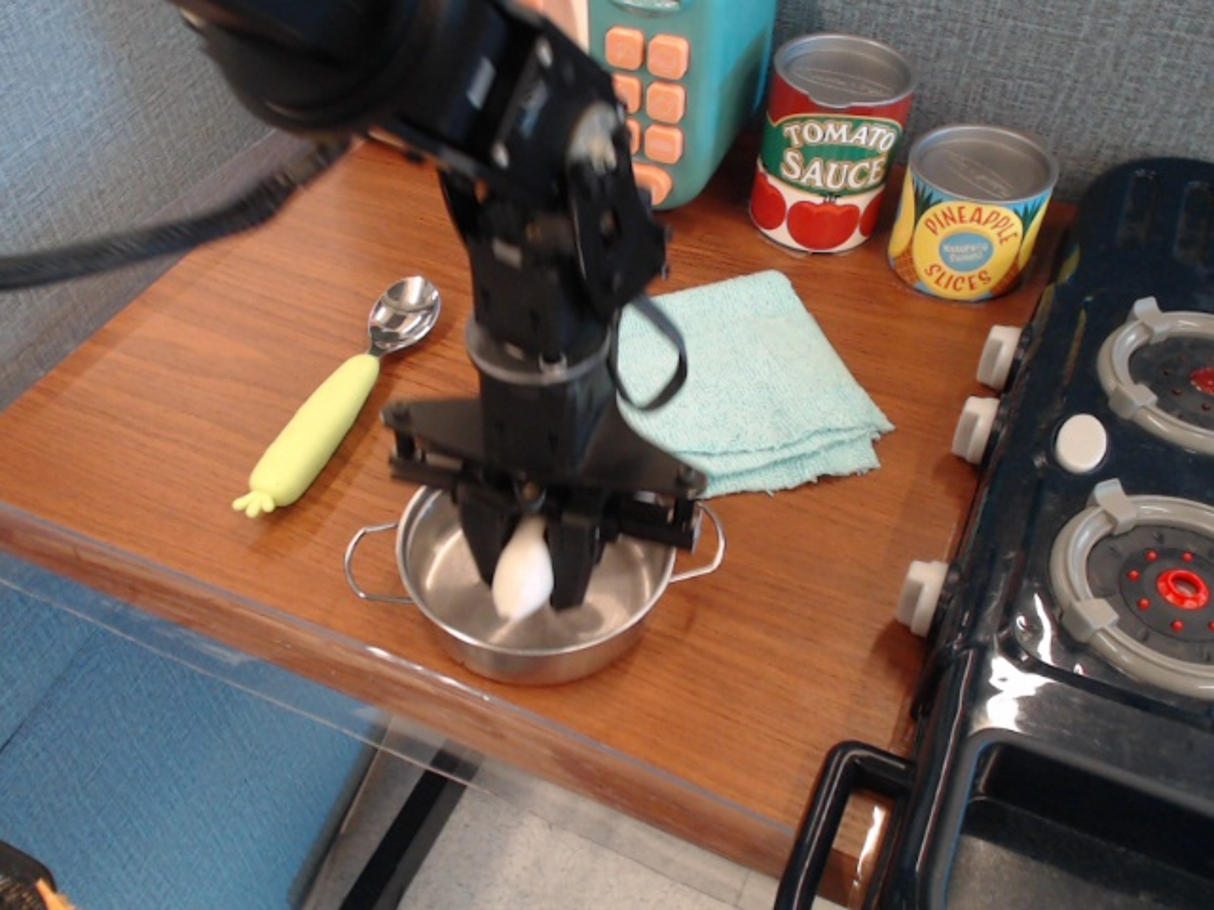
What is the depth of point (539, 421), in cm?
32.8
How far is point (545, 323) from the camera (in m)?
0.298
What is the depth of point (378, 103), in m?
0.194
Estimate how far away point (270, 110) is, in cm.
20.3
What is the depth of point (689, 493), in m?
0.339
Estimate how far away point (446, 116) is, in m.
0.224
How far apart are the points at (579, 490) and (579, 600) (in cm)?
4.5
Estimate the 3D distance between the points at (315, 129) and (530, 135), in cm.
5.5
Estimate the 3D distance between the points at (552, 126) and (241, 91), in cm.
6.7
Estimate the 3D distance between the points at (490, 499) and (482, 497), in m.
0.003
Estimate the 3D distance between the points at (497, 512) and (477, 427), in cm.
2.8
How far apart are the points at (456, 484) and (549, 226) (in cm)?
9.8
